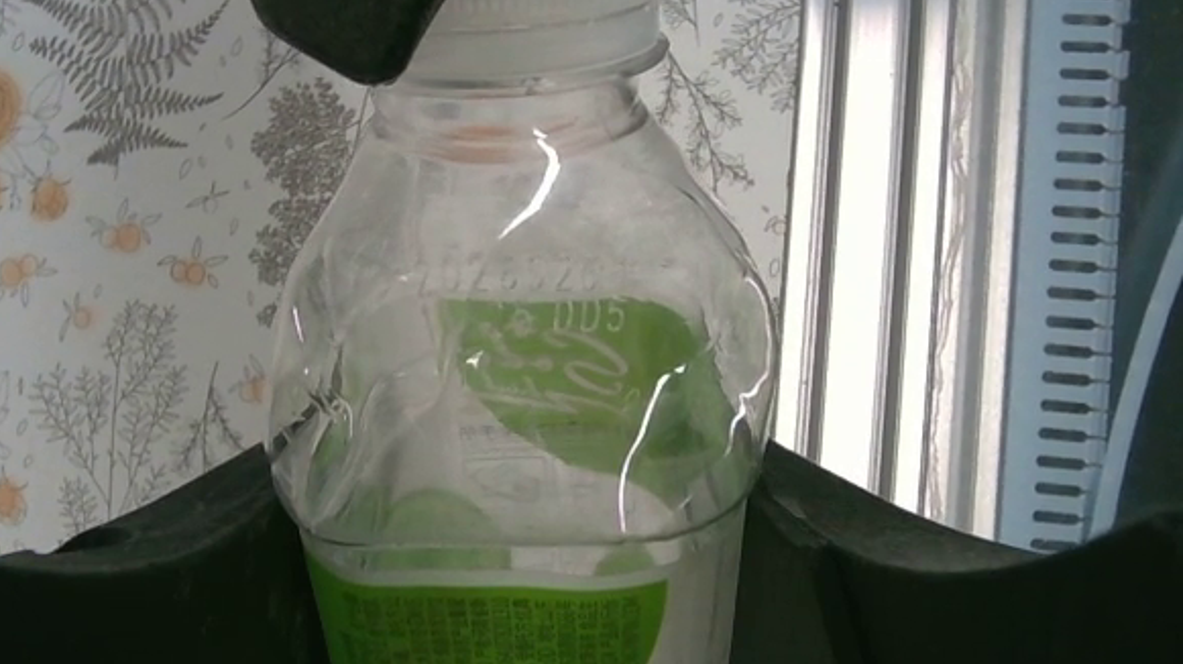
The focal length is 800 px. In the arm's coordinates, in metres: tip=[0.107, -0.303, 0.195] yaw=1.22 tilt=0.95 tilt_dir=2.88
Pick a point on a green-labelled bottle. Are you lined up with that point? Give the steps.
Green-labelled bottle: at (514, 414)
Spot straight below the gripper: (530, 391)
Gap right in the image ≈ 0.009 m
Gap up in the image ≈ 0.001 m
Image right, in the arm's axes = (cos(yaw), sin(yaw)) = (cos(1.22), sin(1.22)) = (0.344, 0.939)
Image up, in the arm's axes = (-sin(yaw), cos(yaw)) = (-0.939, 0.344)
Move = gap right × image right + gap up × image up = 0.009 × (0.344, 0.939) + 0.001 × (-0.939, 0.344) = (0.002, 0.009) m
New position = tip + move = (0.107, -0.303) + (0.002, 0.009) = (0.109, -0.294) m
Length of the move = √(0.002² + 0.009²) = 0.009 m
Lined up (within 0.02 m)? 0.009 < 0.02, so yes
